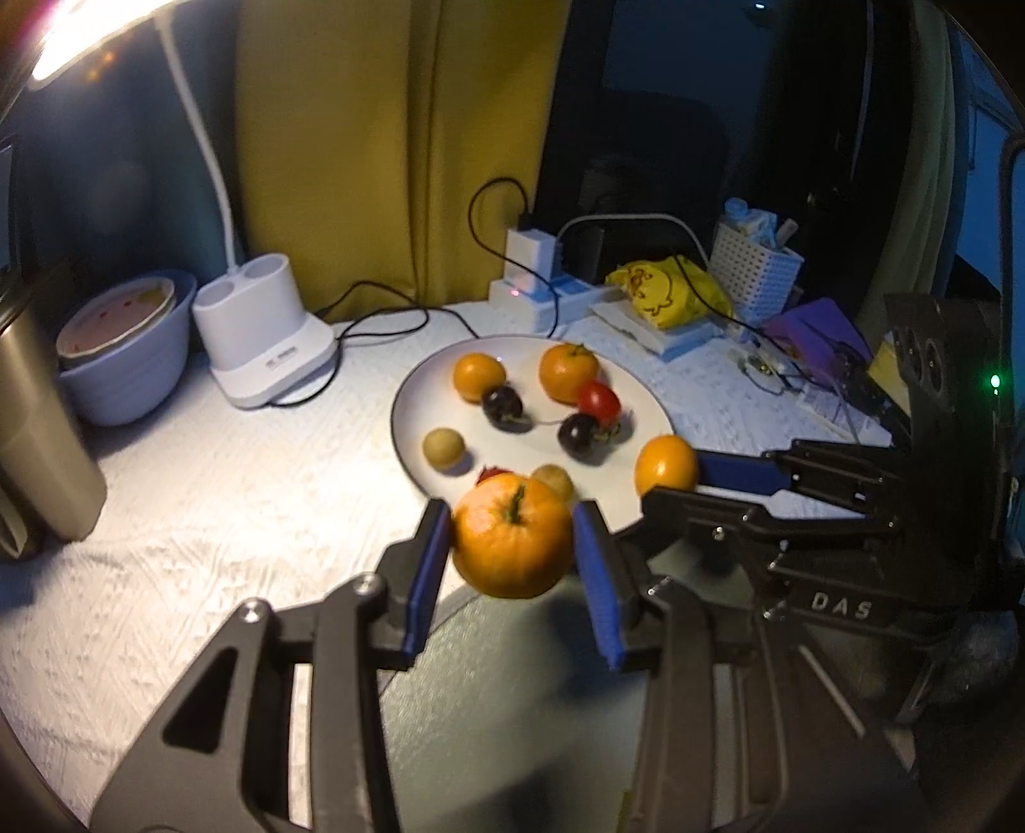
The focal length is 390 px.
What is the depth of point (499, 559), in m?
0.109
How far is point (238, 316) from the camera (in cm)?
23.8
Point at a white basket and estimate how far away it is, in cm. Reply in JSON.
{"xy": [756, 276], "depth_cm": 38.6}
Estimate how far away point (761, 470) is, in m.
0.156
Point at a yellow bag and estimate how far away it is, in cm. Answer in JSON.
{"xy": [664, 299], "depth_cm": 34.8}
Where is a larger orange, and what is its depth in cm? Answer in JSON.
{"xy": [510, 525], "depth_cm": 11.3}
